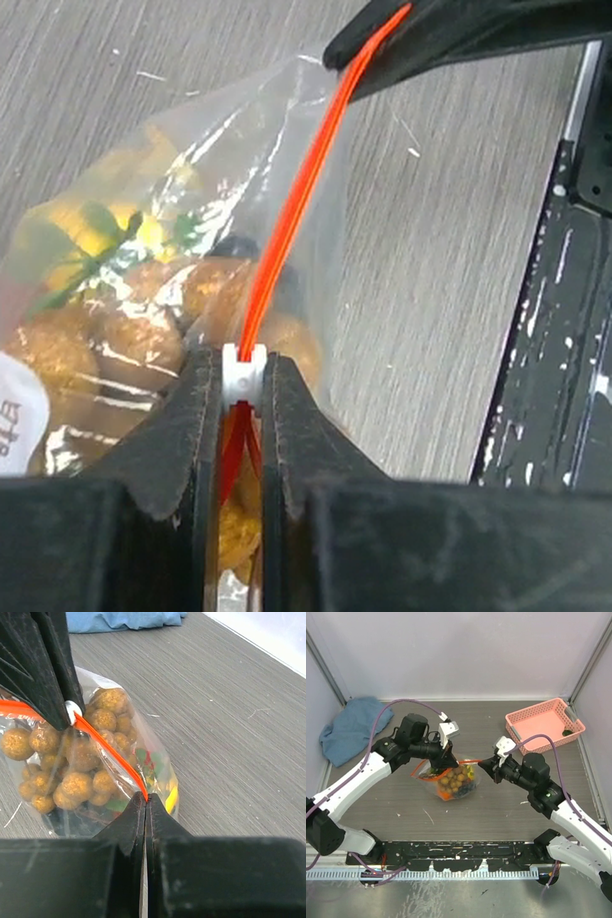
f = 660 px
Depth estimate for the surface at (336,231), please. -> 0.398 m
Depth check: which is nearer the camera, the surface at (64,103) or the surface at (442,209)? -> the surface at (64,103)
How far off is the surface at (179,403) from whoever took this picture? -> 0.110 m
